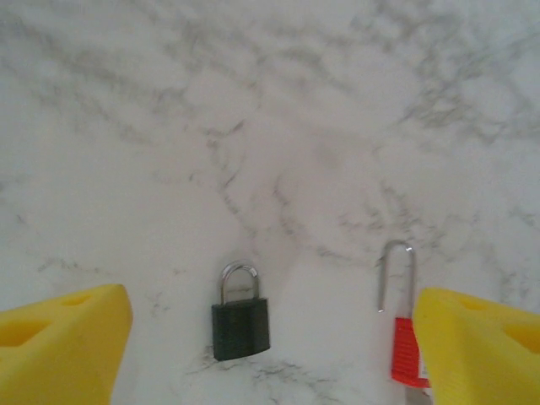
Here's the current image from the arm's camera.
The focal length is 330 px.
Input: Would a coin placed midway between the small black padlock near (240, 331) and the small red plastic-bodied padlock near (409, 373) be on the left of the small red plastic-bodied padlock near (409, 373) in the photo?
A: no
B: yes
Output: B
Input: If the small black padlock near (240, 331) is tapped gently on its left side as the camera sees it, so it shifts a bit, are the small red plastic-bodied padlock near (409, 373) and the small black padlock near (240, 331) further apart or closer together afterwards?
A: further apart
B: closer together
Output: B
